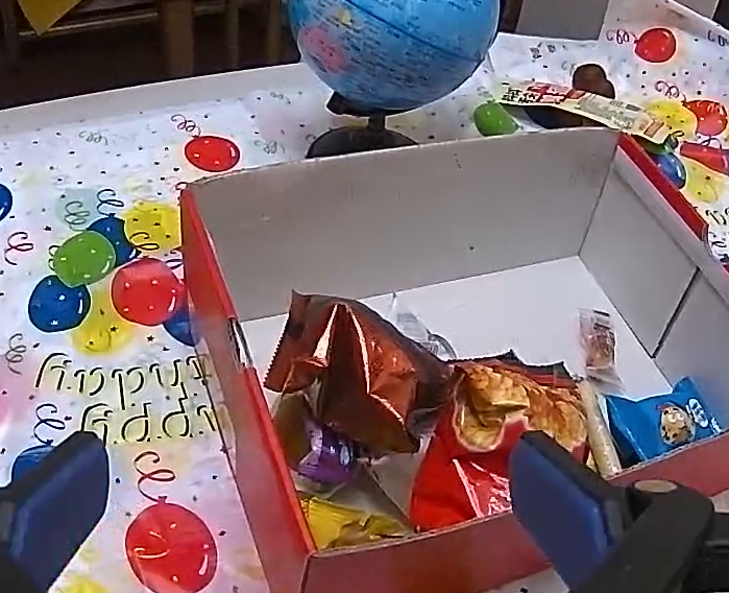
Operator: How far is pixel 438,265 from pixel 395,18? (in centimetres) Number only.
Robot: 15.5
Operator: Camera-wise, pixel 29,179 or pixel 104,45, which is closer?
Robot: pixel 29,179
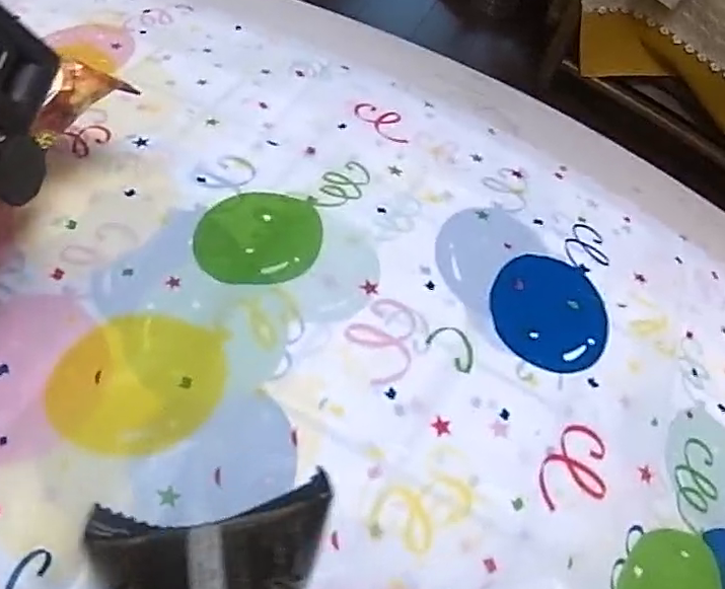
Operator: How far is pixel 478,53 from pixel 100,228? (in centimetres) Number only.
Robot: 180.4
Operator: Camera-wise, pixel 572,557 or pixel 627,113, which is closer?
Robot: pixel 572,557
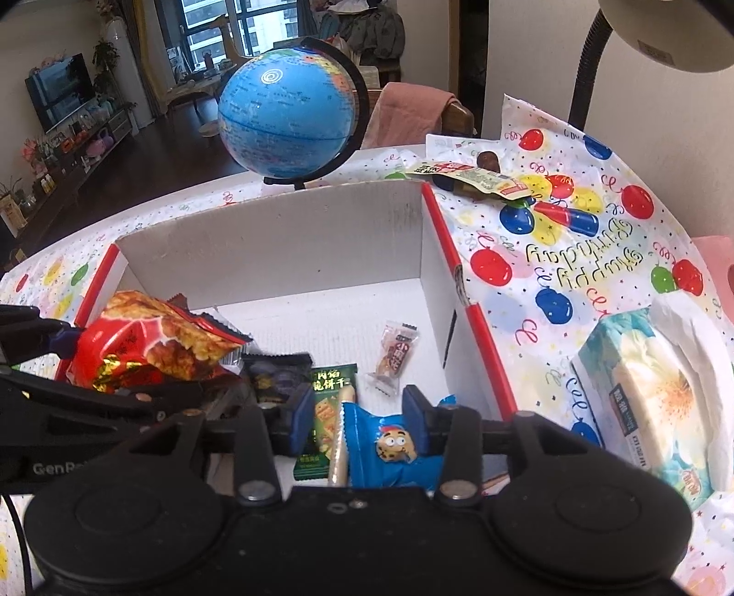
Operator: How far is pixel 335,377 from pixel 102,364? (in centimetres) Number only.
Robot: 16.6
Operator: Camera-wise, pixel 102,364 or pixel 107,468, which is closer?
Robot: pixel 107,468
